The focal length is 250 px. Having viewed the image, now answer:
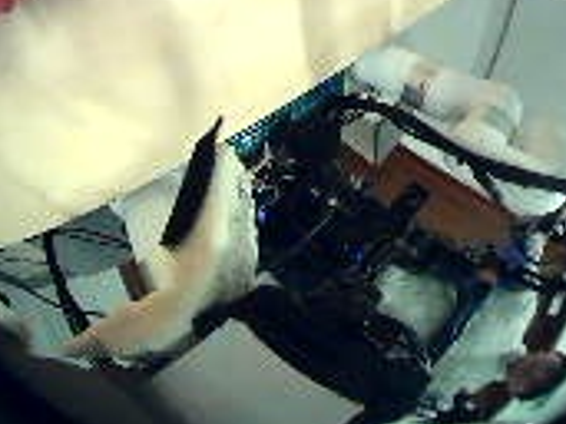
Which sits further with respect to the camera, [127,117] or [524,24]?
[524,24]

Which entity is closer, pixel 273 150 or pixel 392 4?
pixel 392 4

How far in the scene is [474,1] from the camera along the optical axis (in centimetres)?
61.9

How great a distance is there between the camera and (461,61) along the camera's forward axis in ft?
3.047

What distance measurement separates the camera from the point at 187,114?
0.838 feet

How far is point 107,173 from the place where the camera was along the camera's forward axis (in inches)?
10.38

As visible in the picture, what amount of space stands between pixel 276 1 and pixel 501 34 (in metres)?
1.164

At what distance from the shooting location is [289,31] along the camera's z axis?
0.771 feet

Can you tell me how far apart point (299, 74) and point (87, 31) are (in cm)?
25.5

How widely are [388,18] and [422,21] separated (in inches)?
37.08

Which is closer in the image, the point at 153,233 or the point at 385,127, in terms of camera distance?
the point at 153,233

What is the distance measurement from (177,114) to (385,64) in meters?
0.358

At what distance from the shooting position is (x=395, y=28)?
357mm

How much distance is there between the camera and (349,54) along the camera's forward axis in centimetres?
33.3

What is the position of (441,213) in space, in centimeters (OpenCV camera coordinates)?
(90.4, 11.2, 146.7)

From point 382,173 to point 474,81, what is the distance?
4.580 ft

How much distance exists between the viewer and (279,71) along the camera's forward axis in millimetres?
278

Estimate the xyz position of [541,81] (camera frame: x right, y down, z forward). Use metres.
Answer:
(1.154, -0.348, 0.710)

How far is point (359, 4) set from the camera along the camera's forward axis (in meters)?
0.258

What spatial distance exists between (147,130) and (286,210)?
0.679 metres

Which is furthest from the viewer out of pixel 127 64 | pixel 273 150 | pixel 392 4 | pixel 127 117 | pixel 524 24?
pixel 524 24

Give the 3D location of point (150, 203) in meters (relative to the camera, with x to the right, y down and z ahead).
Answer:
(-0.156, 0.006, 0.316)

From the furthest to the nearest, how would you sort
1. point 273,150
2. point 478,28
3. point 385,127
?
1. point 385,127
2. point 478,28
3. point 273,150
